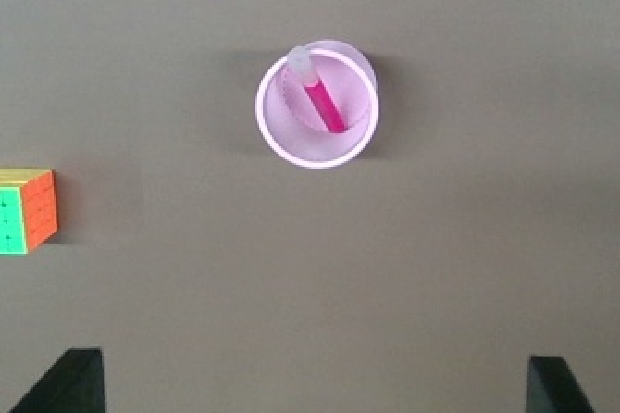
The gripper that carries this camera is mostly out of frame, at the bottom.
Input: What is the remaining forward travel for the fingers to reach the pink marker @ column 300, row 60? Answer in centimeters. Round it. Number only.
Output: 35
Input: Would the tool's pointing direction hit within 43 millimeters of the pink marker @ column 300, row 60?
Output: no
